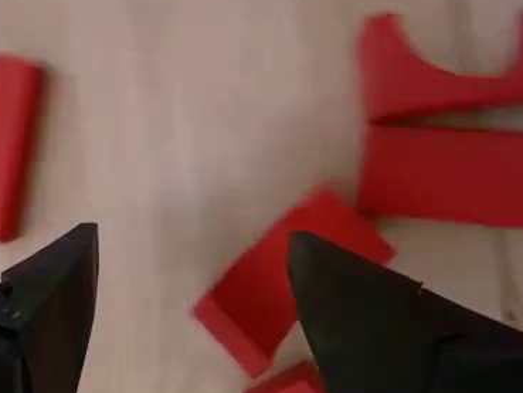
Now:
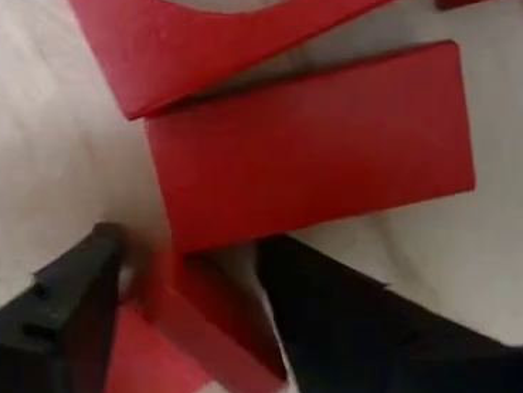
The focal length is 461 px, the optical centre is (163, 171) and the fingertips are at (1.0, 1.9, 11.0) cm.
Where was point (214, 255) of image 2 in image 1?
[377, 217]
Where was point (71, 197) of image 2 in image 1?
[302, 158]
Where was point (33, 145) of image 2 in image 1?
[294, 123]
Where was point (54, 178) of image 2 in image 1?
[297, 146]
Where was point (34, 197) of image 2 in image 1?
[282, 152]
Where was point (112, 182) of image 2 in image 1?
[328, 158]
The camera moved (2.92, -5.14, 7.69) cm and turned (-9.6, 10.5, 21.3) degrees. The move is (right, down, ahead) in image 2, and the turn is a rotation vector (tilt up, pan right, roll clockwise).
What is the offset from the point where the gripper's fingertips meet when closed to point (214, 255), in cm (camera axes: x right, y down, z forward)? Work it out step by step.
Match in image 1: (377, 217)
Lens distortion: small
Without the rotation = (377, 217) rotated by (9.6, -10.5, -21.3) degrees = (273, 79)
Parallax in y = 79 − 255 = -176 px
Pixels from centre = 79 − 171 = -92 px
Depth = (focal length × move down − pixels from centre × move ahead) ÷ parallax = (461 × (-5.14) − (-92) × 7.69) ÷ (-176) = (-2369.54 − (-707.48)) ÷ (-176) = -1662.06 ÷ (-176) = 9.4 cm
Right of the camera = (x − centre x) × depth ÷ focal length = (214 − 163) × 9.4 ÷ 461 = 1.0 cm
Down from the camera = (y − centre y) × depth ÷ focal length = (255 − 171) × 9.4 ÷ 461 = 1.7 cm
Offset = (right, down, depth) − fingertips = (1.0, 1.7, 9.4) − (1.0, 1.9, 11.0) = (0.0, -0.2, -1.6) cm
Is that point where the fingertips would close? yes
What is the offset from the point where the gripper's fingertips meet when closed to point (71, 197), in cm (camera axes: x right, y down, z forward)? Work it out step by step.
Match in image 1: (302, 158)
Lens distortion: small
Without the rotation = (302, 158) rotated by (9.6, -10.5, -21.3) degrees = (190, 49)
Parallax in y = 49 − 197 = -148 px
Pixels from centre = 49 − 171 = -122 px
Depth = (focal length × move down − pixels from centre × move ahead) ÷ parallax = (461 × (-5.14) − (-122) × 7.69) ÷ (-148) = (-2369.54 − (-938.18)) ÷ (-148) = -1431.36 ÷ (-148) = 9.7 cm
Right of the camera = (x − centre x) × depth ÷ focal length = (71 − 163) × 9.7 ÷ 461 = -1.9 cm
Down from the camera = (y − centre y) × depth ÷ focal length = (197 − 171) × 9.7 ÷ 461 = 0.5 cm
Offset = (right, down, depth) − fingertips = (-1.9, 0.5, 9.7) − (1.0, 1.9, 11.0) = (-2.9, -1.4, -1.3) cm
Is that point where the fingertips would close? maybe
